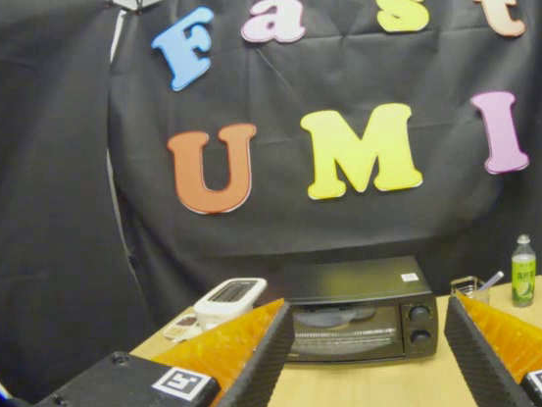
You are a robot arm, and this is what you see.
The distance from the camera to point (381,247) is 87cm.
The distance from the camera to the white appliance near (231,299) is 66cm.
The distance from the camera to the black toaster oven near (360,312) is 49cm.
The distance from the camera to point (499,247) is 79cm.
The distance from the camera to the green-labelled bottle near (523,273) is 53cm.
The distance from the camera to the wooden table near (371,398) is 43cm.
